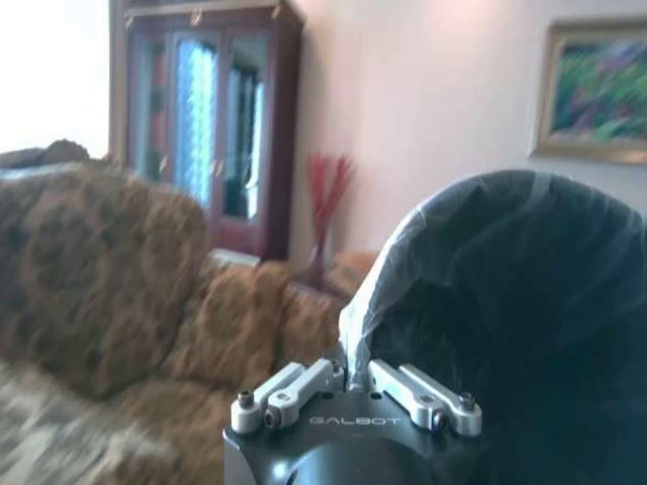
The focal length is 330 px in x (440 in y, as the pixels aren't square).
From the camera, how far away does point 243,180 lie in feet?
8.417

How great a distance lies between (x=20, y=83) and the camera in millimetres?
2372

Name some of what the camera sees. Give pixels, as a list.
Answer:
- bin [527,303]

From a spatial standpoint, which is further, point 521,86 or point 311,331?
point 521,86

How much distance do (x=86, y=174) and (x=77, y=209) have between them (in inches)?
4.72

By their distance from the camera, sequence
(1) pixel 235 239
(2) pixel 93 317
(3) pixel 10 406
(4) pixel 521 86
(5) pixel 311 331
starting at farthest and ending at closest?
(1) pixel 235 239, (4) pixel 521 86, (5) pixel 311 331, (2) pixel 93 317, (3) pixel 10 406

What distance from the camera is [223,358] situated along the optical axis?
117.8 cm

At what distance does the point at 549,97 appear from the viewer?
2.123m

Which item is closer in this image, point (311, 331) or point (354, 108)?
point (311, 331)

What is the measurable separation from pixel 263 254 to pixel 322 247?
0.463m

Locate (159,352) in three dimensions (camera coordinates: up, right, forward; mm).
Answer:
(-294, -635, 1217)

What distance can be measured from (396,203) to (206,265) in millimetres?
1538

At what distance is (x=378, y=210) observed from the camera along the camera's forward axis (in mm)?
2555

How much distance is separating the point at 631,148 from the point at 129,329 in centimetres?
273.9

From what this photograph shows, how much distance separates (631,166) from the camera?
2.011 meters

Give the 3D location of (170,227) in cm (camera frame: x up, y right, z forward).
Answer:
(5.8, -64.7, 132.9)

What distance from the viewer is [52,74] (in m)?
2.494

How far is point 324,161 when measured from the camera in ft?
8.399
